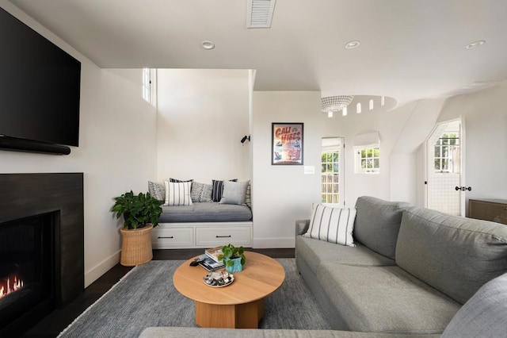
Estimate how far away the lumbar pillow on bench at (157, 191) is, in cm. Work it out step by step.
Endpoints: (163, 182), (163, 202)
Real size: about 34.6 cm
Size in the image = 202 - 182 = 20 px
Focal length: about 210 px
Distance = focal length * real size / size in the image = 210 * 34.6 / 20 = 363.3 cm
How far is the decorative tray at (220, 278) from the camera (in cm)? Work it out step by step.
Endpoints: (203, 281), (234, 277)
Real size: about 21.8 cm
Size in the image = sqrt((234 - 203)^2 + (281 - 277)^2) = 31 px
Distance = focal length * real size / size in the image = 210 * 21.8 / 31 = 147.7 cm
